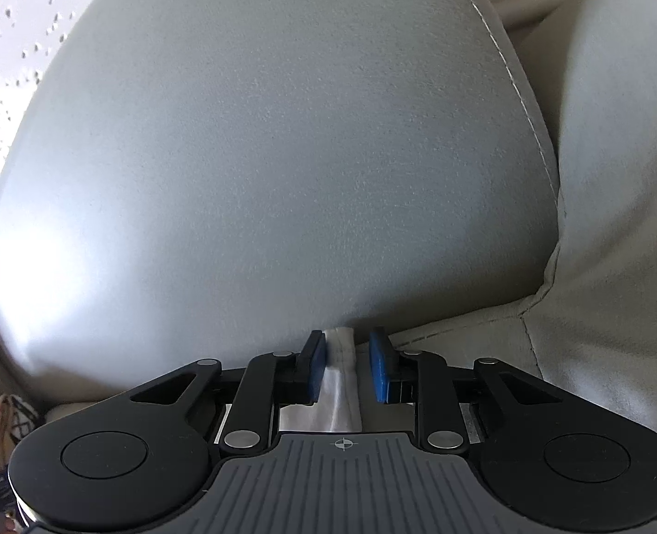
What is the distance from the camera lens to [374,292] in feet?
0.476

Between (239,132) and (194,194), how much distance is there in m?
0.030

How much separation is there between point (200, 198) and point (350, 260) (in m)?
0.065

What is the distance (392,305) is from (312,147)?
7.4 centimetres

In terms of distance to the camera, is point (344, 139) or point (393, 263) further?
point (393, 263)

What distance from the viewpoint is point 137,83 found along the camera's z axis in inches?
3.63

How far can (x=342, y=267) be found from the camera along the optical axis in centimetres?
14.2

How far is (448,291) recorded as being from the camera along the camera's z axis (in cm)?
14.4

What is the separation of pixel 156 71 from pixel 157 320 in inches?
4.71

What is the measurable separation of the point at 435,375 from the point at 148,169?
12.3 cm

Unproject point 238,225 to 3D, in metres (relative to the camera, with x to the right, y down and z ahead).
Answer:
(-0.035, -0.016, 0.129)

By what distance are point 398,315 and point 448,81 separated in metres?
0.096

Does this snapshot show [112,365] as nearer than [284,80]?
No

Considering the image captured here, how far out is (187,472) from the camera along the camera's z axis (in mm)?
46

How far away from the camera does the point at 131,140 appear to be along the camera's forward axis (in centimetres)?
10.9

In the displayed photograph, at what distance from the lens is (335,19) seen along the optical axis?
0.272ft

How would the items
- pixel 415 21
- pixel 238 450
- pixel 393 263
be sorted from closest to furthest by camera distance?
pixel 238 450 → pixel 415 21 → pixel 393 263

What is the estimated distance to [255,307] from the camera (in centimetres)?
15.3

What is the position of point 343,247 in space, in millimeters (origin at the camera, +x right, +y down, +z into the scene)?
(6, -8, 137)

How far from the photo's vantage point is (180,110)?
103 millimetres

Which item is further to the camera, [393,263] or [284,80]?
[393,263]

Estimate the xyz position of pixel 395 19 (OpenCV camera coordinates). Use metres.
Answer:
(0.019, -0.075, 0.082)

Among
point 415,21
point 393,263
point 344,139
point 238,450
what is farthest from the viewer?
point 393,263
